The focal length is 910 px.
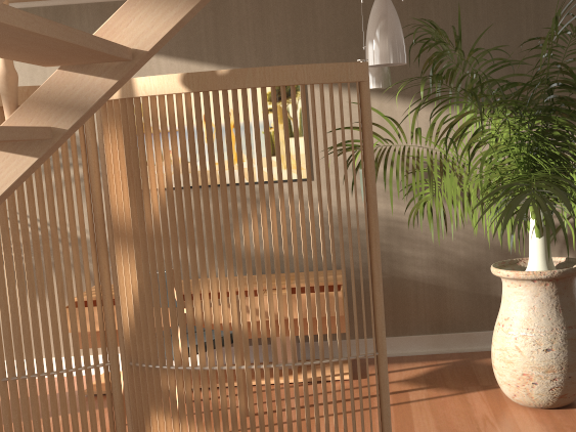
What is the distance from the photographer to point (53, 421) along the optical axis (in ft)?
8.31

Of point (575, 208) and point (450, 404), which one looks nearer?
point (575, 208)

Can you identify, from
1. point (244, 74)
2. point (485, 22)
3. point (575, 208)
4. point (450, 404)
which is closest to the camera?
point (244, 74)

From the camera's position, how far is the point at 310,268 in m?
5.86

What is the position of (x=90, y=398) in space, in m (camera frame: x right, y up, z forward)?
(-0.55, -0.51, 2.57)

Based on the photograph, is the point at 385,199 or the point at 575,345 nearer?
the point at 575,345

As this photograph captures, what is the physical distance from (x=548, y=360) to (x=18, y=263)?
9.14ft

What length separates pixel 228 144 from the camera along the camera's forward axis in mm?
2361

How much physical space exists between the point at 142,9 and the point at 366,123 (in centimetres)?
63

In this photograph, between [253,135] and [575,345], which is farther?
[253,135]

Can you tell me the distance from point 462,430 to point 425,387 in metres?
0.78

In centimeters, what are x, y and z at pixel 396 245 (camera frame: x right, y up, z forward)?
(70, -19, 580)

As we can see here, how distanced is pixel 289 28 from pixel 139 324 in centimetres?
354

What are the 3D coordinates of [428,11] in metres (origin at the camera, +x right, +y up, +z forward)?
(0.87, 1.27, 5.64)

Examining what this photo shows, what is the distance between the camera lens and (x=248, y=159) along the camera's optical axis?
7.72ft

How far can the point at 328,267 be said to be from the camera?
5.84 m

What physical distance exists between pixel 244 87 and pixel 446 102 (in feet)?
11.6

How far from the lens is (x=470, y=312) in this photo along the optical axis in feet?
19.0

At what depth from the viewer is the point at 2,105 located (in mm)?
2438

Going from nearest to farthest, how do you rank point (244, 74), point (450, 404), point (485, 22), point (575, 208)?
point (244, 74) < point (575, 208) < point (450, 404) < point (485, 22)

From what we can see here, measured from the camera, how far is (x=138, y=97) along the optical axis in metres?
2.43

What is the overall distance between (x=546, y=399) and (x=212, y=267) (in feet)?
8.54

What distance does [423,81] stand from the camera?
3.99 m
